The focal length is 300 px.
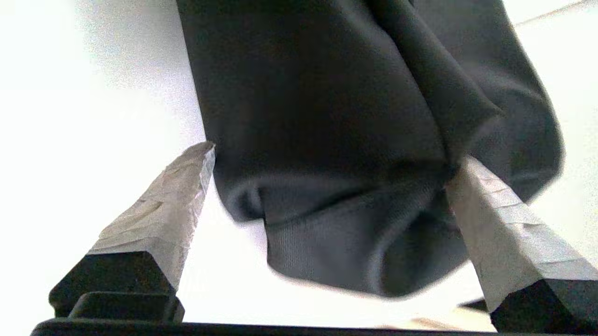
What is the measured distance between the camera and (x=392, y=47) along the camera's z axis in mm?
126

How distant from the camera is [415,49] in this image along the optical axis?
0.410 feet

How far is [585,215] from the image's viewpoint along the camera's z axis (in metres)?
0.42

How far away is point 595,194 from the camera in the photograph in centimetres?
41.6

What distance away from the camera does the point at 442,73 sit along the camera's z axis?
0.12 metres

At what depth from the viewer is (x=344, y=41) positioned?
12.2 centimetres
